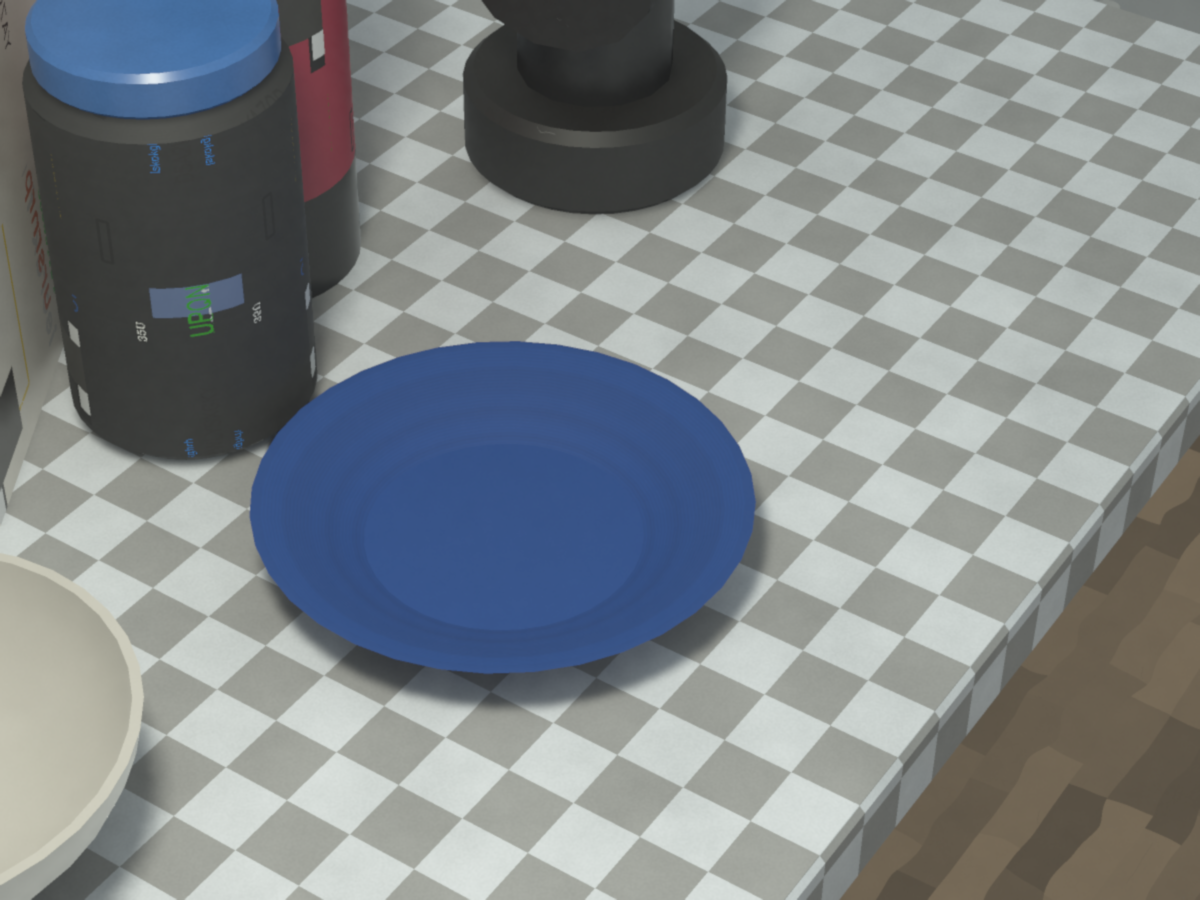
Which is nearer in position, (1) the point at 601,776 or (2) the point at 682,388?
(1) the point at 601,776

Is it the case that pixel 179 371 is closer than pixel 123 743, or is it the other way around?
pixel 123 743

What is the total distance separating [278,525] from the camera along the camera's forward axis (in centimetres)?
76.1

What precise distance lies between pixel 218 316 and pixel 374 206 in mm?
160

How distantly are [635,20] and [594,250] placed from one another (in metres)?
0.085

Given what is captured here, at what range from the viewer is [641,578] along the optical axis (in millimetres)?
760

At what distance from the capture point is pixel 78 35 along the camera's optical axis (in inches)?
28.89

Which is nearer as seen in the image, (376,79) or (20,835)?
(20,835)

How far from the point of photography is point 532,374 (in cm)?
82.1

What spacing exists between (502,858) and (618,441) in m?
0.168

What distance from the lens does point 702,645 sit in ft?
2.453

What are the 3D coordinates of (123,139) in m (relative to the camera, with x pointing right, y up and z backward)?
(-0.136, 0.088, -0.727)

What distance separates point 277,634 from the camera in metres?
0.750

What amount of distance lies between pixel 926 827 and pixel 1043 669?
0.671ft

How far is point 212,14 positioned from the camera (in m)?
0.744

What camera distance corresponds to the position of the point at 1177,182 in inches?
36.86

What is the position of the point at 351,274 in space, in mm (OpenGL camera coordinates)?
(-86, 61, -887)
